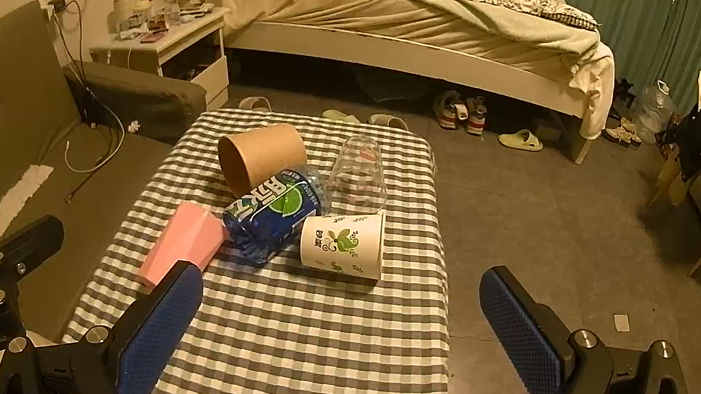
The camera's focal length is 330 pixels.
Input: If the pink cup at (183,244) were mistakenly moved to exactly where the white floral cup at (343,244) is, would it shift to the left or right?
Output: right
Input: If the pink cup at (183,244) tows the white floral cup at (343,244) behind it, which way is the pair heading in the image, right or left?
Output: left
